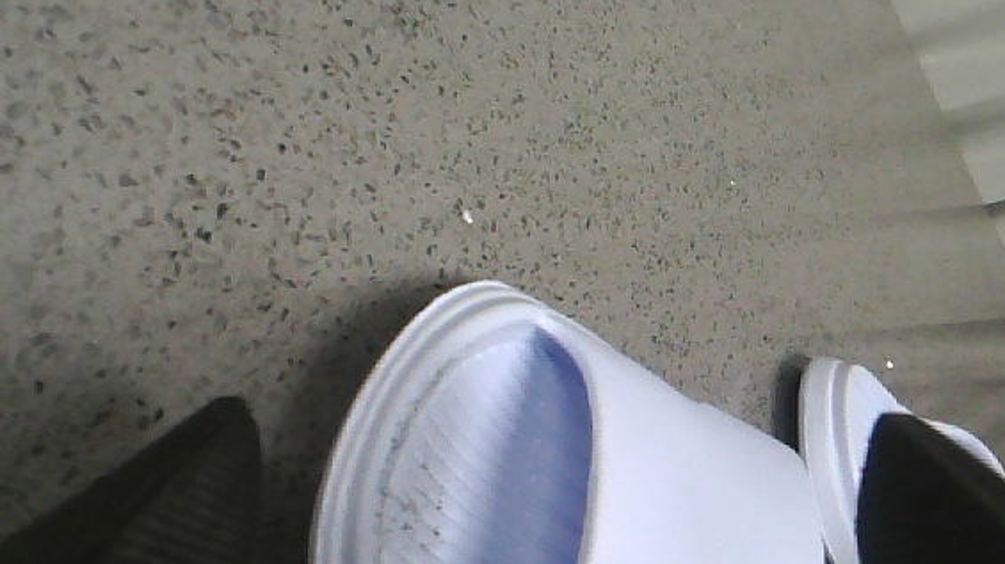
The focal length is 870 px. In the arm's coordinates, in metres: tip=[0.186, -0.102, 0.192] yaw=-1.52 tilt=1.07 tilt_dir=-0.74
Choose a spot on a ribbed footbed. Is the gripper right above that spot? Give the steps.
Ribbed footbed: pixel (488, 484)
Where the gripper would land: (309, 469)
Gap right in the picture ≈ 0.053 m
Gap up in the picture ≈ -0.002 m
Picture right, in the arm's axes = (cos(yaw), sin(yaw)) = (cos(-1.52), sin(-1.52)) = (0.051, -0.999)
Picture up, in the arm's axes = (-sin(yaw), cos(yaw)) = (0.999, 0.051)
Move = gap right * picture right + gap up * picture up = 0.053 * (0.051, -0.999) + (-0.002) * (0.999, 0.051) = (0.001, -0.053) m
Target = tip + move = (0.186, -0.102) + (0.001, -0.053) = (0.187, -0.155) m
Length of the move = sqrt(0.001^2 + (-0.053)^2) = 0.053 m
Lined up (within 0.02 m)? 0.053 >= 0.02, so no
